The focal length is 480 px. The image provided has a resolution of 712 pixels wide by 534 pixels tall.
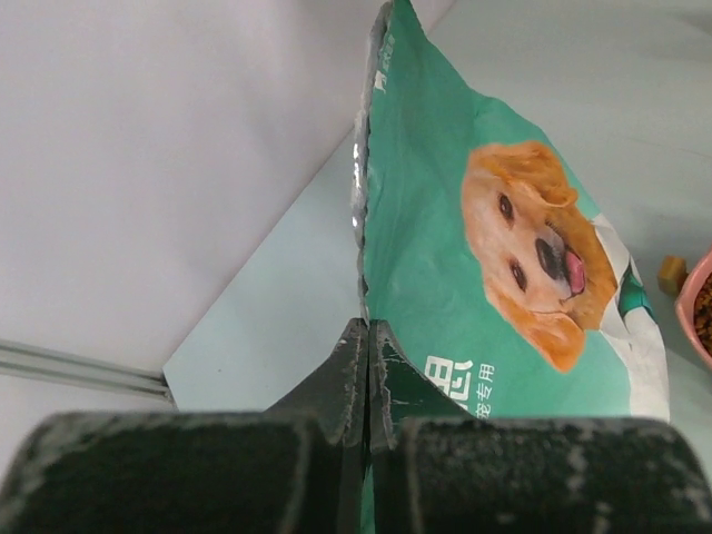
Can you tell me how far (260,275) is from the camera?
2.479 ft

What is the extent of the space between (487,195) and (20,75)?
527 mm

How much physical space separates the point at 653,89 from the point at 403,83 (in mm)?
445

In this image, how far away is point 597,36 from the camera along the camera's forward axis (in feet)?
1.830

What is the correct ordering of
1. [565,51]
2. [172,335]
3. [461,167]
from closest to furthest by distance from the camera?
[461,167] → [565,51] → [172,335]

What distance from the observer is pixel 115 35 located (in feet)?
1.737

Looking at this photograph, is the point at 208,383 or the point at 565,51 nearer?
the point at 565,51

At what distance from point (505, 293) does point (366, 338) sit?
10.0cm

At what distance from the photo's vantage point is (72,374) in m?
0.713

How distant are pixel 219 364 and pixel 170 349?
0.420ft

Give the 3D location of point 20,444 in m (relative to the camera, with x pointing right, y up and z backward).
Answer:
(-0.399, -0.211, -0.581)

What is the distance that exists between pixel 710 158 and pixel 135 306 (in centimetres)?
74.6

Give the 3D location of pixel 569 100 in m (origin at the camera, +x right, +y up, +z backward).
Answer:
(0.250, 0.195, -0.549)

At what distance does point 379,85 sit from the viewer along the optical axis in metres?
0.172

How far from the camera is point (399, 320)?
0.163 m

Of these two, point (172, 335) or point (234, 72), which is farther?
point (172, 335)

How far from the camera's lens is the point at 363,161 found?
0.520 ft

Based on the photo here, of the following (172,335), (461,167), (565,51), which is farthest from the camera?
(172,335)

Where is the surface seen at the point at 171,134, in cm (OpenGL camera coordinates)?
(-23.5, 17.0, -62.0)

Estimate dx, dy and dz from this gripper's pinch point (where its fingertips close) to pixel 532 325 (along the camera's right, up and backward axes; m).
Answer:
(0.073, -0.006, -0.058)

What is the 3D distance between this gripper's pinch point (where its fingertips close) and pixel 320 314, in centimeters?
51.0

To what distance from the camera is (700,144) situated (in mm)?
447

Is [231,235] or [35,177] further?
[231,235]

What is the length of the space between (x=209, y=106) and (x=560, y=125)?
435 millimetres

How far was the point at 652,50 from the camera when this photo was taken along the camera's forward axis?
0.510 metres

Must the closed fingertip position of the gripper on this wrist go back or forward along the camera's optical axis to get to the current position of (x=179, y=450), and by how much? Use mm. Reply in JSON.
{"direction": "back", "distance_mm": 116}

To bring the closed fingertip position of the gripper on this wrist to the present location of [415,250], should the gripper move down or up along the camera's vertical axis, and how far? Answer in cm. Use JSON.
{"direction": "up", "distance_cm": 2.5}
